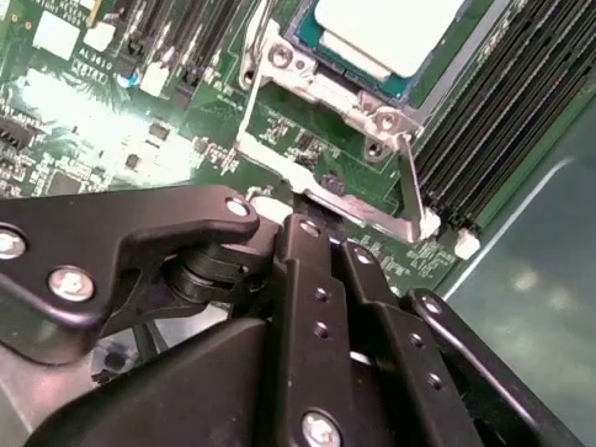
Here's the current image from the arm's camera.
### what is distance between point <565, 443> and point <136, 418>
a. 12.7 cm b. 7.9 cm c. 20.4 cm d. 4.9 cm
b. 7.9 cm

### Figure out whether point <456, 177> or point <340, 399> is nearer the camera.
a. point <340, 399> b. point <456, 177>
a. point <340, 399>

### What's the straight distance from point <483, 3> over to point <340, 399>?
a. 15.9 cm b. 7.7 cm
a. 15.9 cm

### Range to point <136, 418>?
a. 3.0 cm b. 5.9 cm c. 11.4 cm d. 1.5 cm
b. 5.9 cm

### Between point <565, 443> and point <483, 3>, which is nearer the lens?
a. point <483, 3> b. point <565, 443>
b. point <565, 443>

